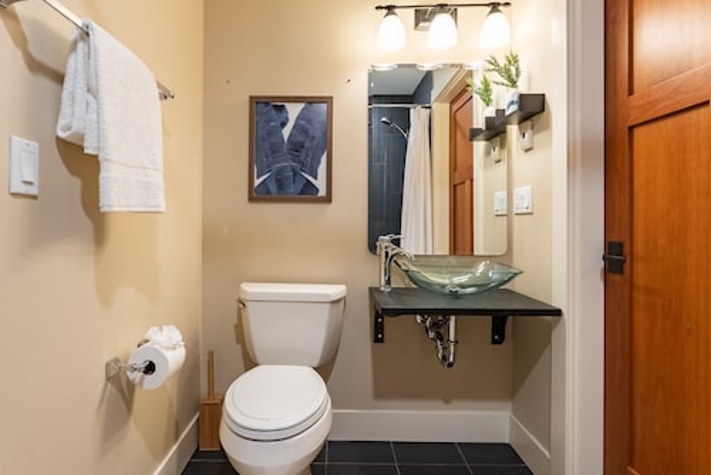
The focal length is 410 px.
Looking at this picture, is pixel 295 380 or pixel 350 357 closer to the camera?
pixel 295 380

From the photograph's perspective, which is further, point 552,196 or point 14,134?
point 552,196

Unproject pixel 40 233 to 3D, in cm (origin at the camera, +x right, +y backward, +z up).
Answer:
(-69, -83, 1)

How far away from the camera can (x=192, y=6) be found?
1719 mm

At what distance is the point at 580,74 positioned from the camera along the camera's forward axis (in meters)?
1.45

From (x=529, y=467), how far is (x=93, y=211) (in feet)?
6.31

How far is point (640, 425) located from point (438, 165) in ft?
3.93

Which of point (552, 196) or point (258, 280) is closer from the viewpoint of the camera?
point (552, 196)

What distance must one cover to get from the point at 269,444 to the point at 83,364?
560 millimetres

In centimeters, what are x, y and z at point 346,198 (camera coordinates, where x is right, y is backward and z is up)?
(-5, -196, 19)

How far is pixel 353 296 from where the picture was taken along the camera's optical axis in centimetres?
198

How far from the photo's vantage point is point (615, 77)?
55.9 inches

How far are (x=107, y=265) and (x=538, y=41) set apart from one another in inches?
69.8

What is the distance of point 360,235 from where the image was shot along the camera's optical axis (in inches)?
77.5

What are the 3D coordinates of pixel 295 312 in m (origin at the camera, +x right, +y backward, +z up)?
(-0.26, -1.72, -0.31)

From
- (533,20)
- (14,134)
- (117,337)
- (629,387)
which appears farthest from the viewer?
(533,20)

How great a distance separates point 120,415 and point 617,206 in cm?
171

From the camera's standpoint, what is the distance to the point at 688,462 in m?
1.20

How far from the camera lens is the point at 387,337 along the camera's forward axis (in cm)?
200

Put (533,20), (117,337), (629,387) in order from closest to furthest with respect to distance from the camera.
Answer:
(117,337) < (629,387) < (533,20)

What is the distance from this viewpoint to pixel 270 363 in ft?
5.69

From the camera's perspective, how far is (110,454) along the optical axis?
1.13 metres

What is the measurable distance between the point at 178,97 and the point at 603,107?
1.59 metres
